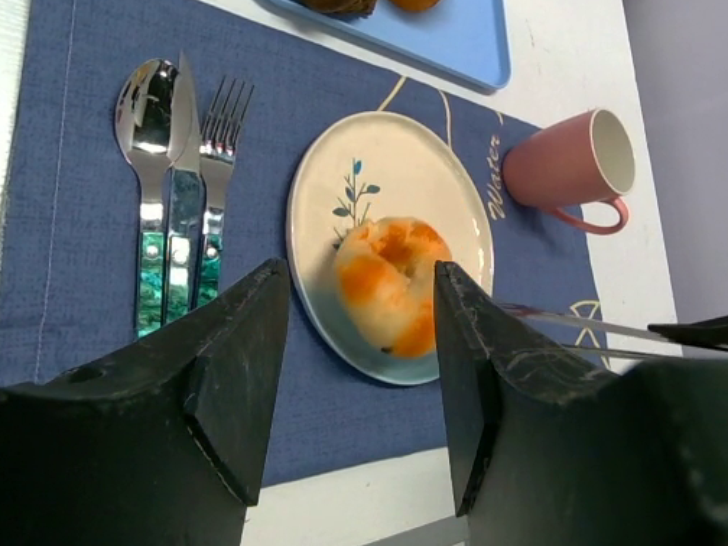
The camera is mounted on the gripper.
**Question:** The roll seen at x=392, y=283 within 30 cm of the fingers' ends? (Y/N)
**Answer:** Y

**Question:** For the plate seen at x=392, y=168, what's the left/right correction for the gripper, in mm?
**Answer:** Probably 13 mm to the right.

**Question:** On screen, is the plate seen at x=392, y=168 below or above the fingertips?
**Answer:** In the 2D image, the plate seen at x=392, y=168 is above the fingertips.

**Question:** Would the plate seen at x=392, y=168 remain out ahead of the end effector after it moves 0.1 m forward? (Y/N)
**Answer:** Y

